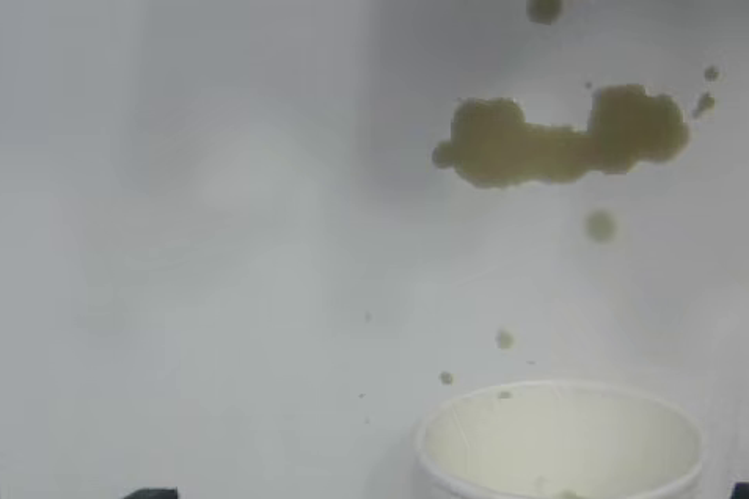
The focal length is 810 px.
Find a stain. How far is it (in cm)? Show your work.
Position in the image: (562, 140)
Edges: (436, 148), (688, 124)
Size in pixels = sqrt((688 - 436)**2 + (148 - 124)**2) = 253 px
Real size ~ 8.3 cm
Distance = focal length * real size / size in pixels = 810 * 8.3 / 253 = 26.6 cm
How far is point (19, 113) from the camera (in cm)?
33.1
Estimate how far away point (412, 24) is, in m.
0.272
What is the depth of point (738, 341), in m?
0.264
